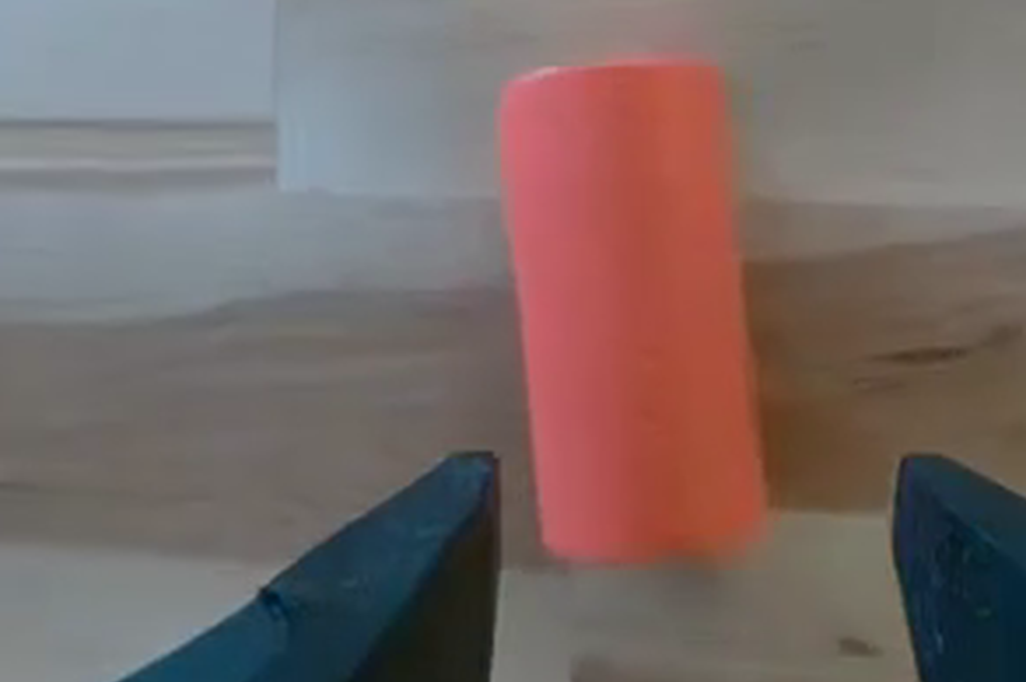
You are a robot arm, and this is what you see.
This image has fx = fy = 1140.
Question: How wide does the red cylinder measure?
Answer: 2.8 cm

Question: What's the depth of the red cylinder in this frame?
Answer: 13.9 cm

